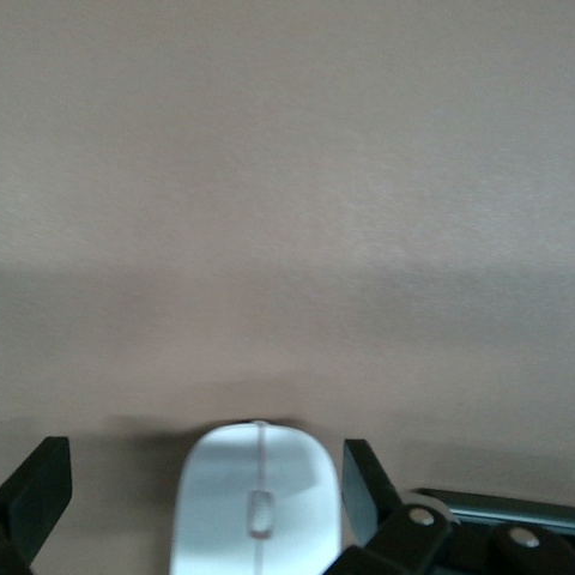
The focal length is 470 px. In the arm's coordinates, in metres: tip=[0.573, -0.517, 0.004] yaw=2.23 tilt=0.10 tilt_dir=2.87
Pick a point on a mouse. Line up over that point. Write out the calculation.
Mouse: pixel (256, 502)
Going straight down, the gripper lands at: (207, 468)
Offset right in the picture ~ 0.016 m
Offset up in the picture ~ -0.007 m
Picture right, in the arm's axes = (cos(yaw), sin(yaw)) = (cos(2.23), sin(2.23)) = (-0.612, 0.790)
Picture up, in the arm's axes = (-sin(yaw), cos(yaw)) = (-0.790, -0.612)
Move = offset right * picture right + offset up * picture up = 0.016 * (-0.612, 0.790) + (-0.007) * (-0.790, -0.612) = (-0.004, 0.017) m
Target = tip + move = (0.573, -0.517) + (-0.004, 0.017) = (0.569, -0.500) m
Distance to move = sqrt((-0.004)**2 + 0.017**2) = 0.017 m
Already lined up (within 0.02 m)? 0.017 < 0.02, so yes
